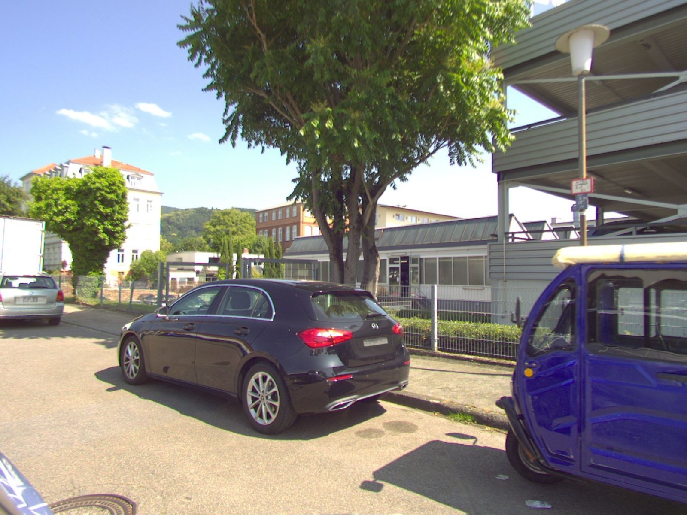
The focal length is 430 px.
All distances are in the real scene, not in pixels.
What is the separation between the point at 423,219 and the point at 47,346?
71407 mm

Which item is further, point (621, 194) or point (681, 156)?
point (621, 194)

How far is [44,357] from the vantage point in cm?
843

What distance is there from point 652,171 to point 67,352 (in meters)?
14.2

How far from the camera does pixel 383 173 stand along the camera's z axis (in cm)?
996

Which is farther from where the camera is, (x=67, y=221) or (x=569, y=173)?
(x=67, y=221)

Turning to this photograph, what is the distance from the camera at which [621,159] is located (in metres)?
10.6

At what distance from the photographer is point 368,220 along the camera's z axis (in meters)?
10.9

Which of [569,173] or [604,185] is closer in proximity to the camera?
[569,173]

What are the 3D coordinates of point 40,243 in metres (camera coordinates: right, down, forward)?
(-10.95, -0.50, 15.46)

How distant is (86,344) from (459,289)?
24276 millimetres

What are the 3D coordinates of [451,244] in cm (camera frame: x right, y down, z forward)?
(785, -92, 3115)

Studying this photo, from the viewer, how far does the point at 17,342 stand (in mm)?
10374

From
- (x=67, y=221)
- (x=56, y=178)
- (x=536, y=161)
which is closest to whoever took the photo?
(x=536, y=161)

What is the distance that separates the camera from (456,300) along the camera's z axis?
30.0 metres

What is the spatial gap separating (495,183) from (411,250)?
21015 millimetres

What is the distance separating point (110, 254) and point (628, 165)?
18.9 metres

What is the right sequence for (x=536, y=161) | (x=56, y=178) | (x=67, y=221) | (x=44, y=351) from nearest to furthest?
(x=44, y=351), (x=536, y=161), (x=67, y=221), (x=56, y=178)

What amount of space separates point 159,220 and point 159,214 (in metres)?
0.86

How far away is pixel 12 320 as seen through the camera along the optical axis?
423 inches

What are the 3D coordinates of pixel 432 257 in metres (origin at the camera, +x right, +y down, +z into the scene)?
(6.57, -0.03, 31.59)

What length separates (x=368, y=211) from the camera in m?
12.1

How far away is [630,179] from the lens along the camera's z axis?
1298 centimetres
